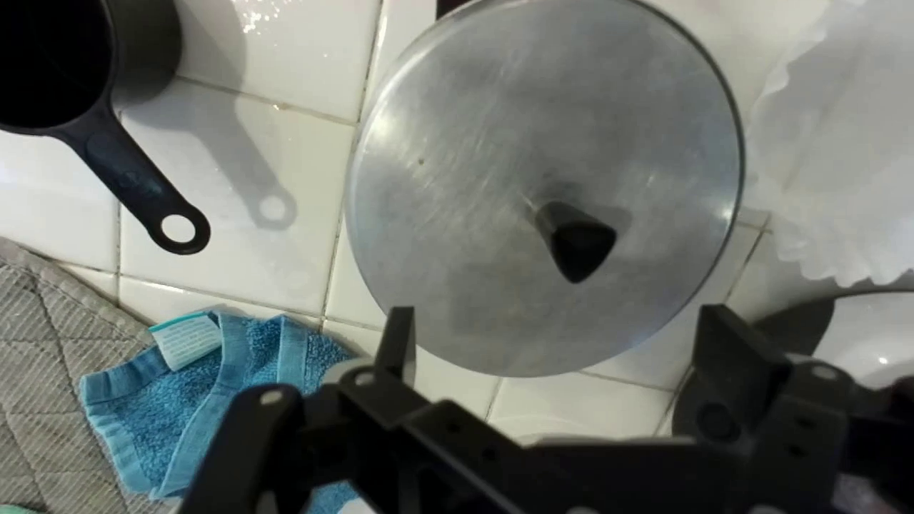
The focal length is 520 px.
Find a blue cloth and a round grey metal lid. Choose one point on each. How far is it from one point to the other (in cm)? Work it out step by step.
Blue cloth: pixel (157, 407), depth ~ 28.2 cm
Round grey metal lid: pixel (553, 122), depth ~ 17.0 cm
Gap across the image ~ 23.0 cm
Depth gap = 28.2 - 17.0 = 11.2 cm
Total distance = sqrt(gap across the image**2 + depth gap**2) = sqrt(23.0**2 + 11.2**2) = 25.6 cm
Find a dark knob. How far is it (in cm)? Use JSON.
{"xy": [579, 238], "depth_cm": 16.9}
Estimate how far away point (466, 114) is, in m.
0.167
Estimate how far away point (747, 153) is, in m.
0.264
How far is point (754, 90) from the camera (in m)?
0.253
